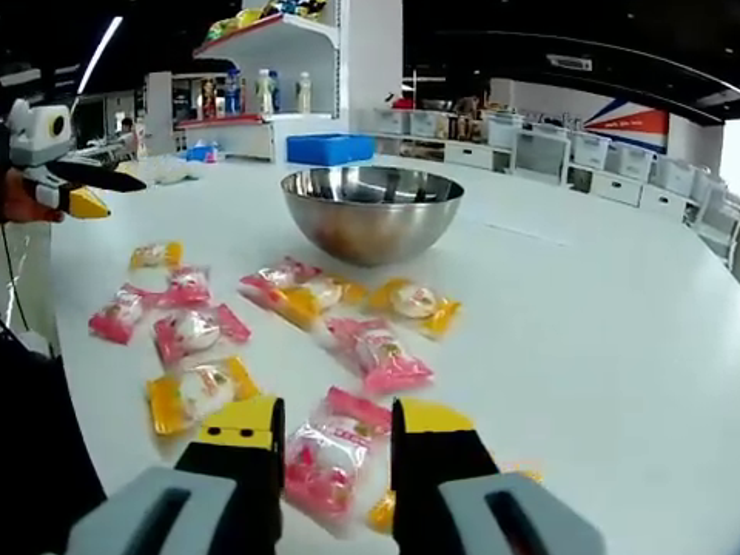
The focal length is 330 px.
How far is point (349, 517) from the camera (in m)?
0.11
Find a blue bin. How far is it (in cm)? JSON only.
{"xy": [329, 148], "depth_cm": 98.2}
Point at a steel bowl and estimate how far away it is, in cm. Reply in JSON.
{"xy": [370, 211], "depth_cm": 27.0}
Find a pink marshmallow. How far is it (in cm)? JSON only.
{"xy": [326, 467], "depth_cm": 12.7}
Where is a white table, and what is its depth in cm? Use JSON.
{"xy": [600, 335], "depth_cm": 22.0}
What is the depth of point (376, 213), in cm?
27.0
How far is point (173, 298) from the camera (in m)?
0.27
